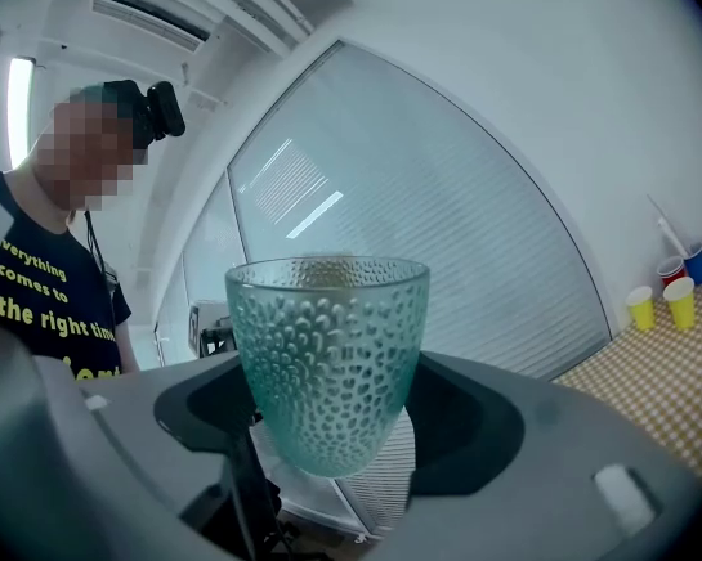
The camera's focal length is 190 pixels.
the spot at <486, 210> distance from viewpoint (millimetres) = 424
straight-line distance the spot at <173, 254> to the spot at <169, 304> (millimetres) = 677
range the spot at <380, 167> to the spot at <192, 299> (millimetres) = 1711
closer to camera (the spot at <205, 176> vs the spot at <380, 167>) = spot at <380, 167>
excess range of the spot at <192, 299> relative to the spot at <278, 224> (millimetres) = 563
